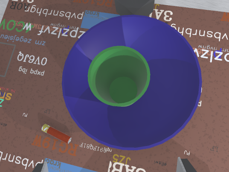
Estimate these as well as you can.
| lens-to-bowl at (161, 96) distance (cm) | 30.2 |
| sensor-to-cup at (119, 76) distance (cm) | 30.6 |
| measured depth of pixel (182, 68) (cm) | 28.7 |
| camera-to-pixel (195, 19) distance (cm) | 32.7 |
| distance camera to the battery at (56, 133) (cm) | 30.0 |
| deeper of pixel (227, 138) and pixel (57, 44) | pixel (57, 44) |
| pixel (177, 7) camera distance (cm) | 33.3 |
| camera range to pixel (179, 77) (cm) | 29.1 |
